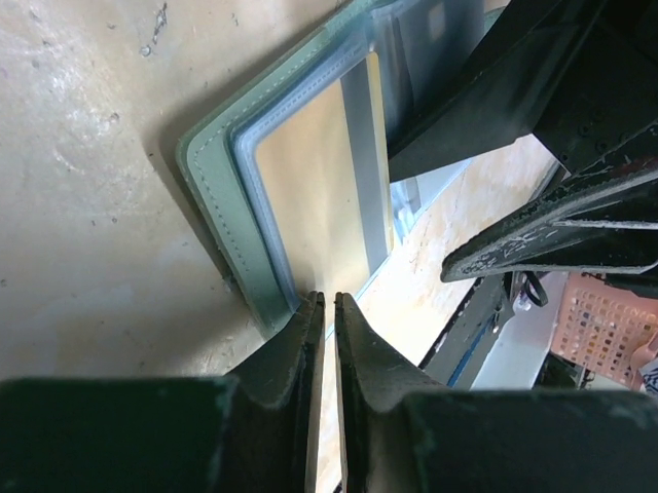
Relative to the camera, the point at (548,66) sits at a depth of 16 cm.
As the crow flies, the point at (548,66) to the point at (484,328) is 28 cm.
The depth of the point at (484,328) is 39 cm.
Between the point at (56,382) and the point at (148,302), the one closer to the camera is the point at (56,382).
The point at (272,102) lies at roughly 11 cm from the camera.
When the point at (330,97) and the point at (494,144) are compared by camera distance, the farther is the point at (494,144).
